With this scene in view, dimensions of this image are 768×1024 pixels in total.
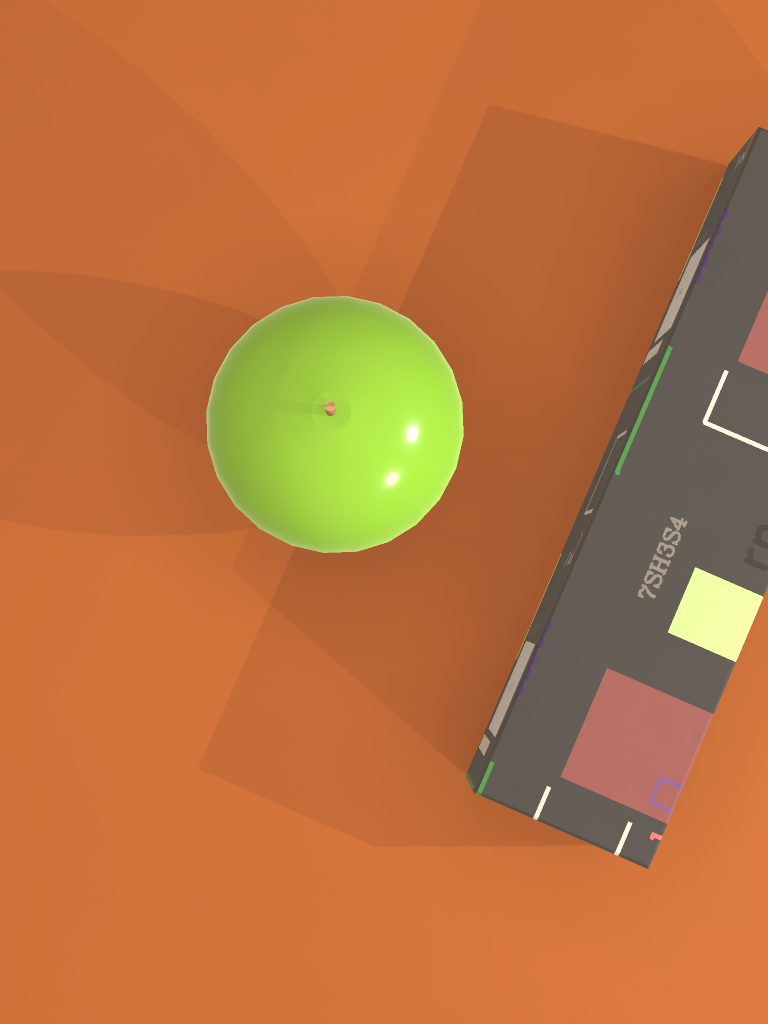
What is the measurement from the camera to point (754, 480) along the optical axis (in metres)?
0.385

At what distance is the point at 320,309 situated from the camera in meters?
0.372

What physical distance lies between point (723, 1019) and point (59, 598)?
0.724ft

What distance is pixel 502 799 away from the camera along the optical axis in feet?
1.248

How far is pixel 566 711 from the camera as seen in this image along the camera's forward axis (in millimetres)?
382

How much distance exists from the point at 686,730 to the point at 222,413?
5.67 inches

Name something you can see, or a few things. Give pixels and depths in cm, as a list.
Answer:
- box (653, 561): 38.4 cm

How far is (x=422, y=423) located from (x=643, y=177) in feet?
0.379

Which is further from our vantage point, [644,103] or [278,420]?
[644,103]

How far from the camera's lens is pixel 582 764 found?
38.1 centimetres

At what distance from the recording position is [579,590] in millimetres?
383

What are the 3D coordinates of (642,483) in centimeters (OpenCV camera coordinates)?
(6.7, -0.7, 38.5)

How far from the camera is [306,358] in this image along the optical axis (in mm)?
362

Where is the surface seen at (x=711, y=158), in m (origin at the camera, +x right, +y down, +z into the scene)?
(0.094, -0.102, 0.426)

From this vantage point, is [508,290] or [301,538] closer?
[301,538]

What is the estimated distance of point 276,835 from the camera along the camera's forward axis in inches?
16.38
